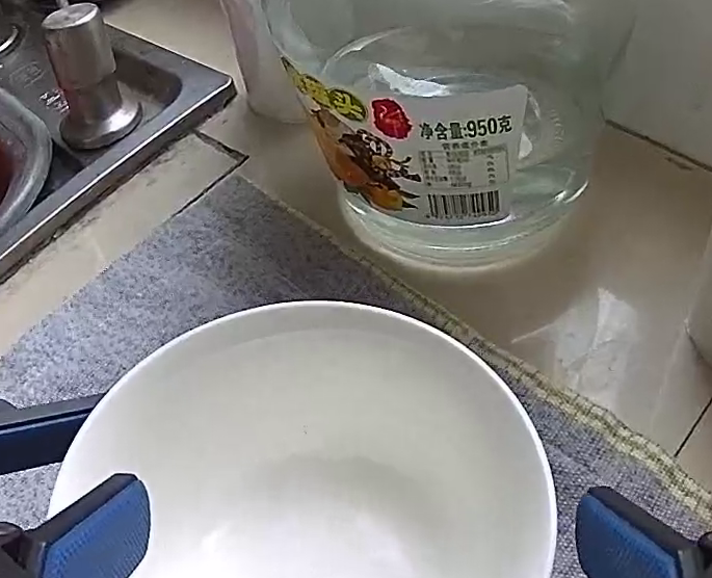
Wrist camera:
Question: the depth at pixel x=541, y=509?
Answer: 13.9 centimeters

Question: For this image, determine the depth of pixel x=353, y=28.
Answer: 19.9 centimeters

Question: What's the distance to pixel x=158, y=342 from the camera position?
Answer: 24.8 centimeters

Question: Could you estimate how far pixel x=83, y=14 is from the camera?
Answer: 31.3 centimeters

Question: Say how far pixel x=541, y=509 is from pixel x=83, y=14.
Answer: 28.5 centimeters

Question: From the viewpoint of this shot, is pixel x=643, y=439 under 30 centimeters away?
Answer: yes

